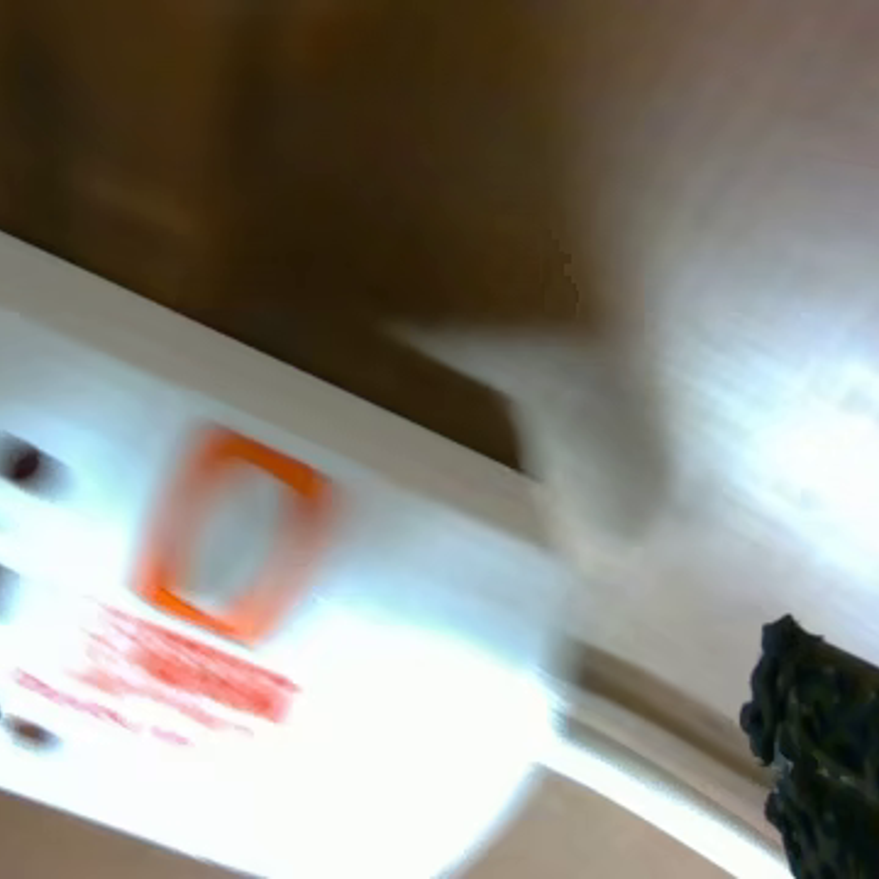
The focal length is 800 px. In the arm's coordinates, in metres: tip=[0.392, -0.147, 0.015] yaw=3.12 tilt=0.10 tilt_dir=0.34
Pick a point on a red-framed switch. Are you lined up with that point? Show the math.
Red-framed switch: at (235, 528)
Going straight down, the gripper lands at: (325, 706)
Offset right in the picture ≈ -0.011 m
Offset up in the picture ≈ 0.025 m
Picture right, in the arm's axes = (cos(yaw), sin(yaw)) = (cos(3.12), sin(3.12)) = (-1.000, 0.022)
Picture up, in the arm's axes = (-sin(yaw), cos(yaw)) = (-0.022, -1.000)
Move = offset right × picture right + offset up × picture up = -0.011 × (-1.000, 0.022) + 0.025 × (-0.022, -1.000) = (0.010, -0.025) m
Goal = tip + move = (0.392, -0.147) + (0.010, -0.025) = (0.402, -0.172) m
Distance to move = √(0.010² + (-0.025)²) = 0.027 m
Lined up (within 0.02 m)? 0.027 ≥ 0.02, so no
